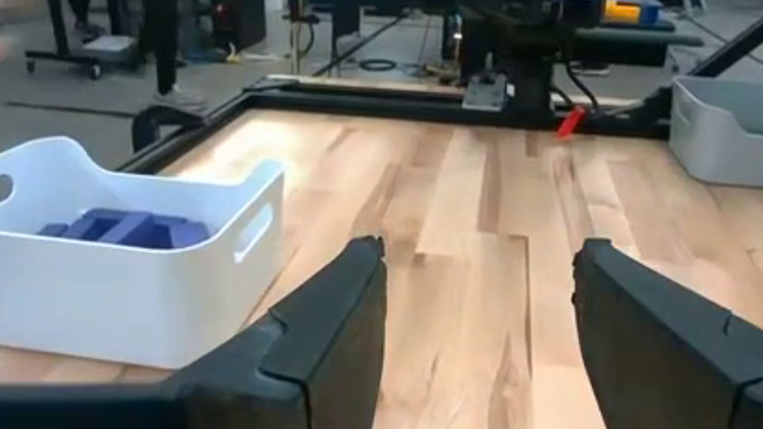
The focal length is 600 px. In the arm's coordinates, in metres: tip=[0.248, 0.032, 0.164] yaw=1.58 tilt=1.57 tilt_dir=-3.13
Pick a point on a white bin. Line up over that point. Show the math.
White bin: at (100, 301)
Where the gripper would land: below the picture
Error right in the picture ≈ -0.178 m
Error up in the picture ≈ 0.171 m
Picture right, in the arm's axes = (cos(yaw), sin(yaw)) = (cos(1.58), sin(1.58)) = (-0.009, 1.000)
Picture up, in the arm's axes = (-sin(yaw), cos(yaw)) = (-1.000, -0.009)
Move = error right * picture right + error up * picture up = -0.178 * (-0.009, 1.000) + 0.171 * (-1.000, -0.009) = (-0.169, -0.180) m
New position = tip + move = (0.248, 0.032) + (-0.169, -0.180) = (0.079, -0.148) m
Distance to move = sqrt((-0.169)^2 + (-0.180)^2) = 0.247 m
Lined up to begin with (within 0.02 m)? 0.247 >= 0.02, so no
